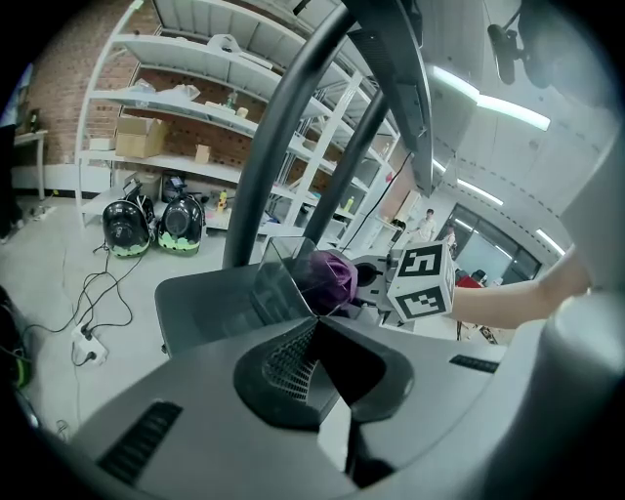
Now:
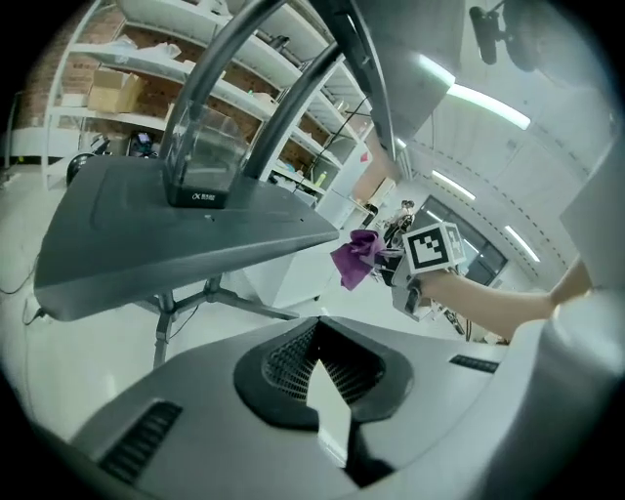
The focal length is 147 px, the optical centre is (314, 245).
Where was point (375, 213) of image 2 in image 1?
[403, 228]
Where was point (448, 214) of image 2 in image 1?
[478, 221]
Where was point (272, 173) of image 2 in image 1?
[303, 205]
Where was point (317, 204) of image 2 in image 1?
[346, 229]
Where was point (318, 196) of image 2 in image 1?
[347, 221]
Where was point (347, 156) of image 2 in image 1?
[372, 179]
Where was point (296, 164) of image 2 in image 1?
[321, 189]
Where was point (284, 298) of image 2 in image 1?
hidden
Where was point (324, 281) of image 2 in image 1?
hidden
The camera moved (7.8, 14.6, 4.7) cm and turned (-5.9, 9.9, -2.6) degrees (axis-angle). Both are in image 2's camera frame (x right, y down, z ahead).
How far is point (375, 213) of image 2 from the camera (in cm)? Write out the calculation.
Match in image 1: (403, 228)
Lens distortion: too large to triangulate
Estimated depth ≈ 398.9 cm
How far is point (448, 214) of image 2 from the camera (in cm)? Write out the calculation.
Match in image 1: (478, 221)
Lens distortion: too large to triangulate
Estimated depth ≈ 381.2 cm
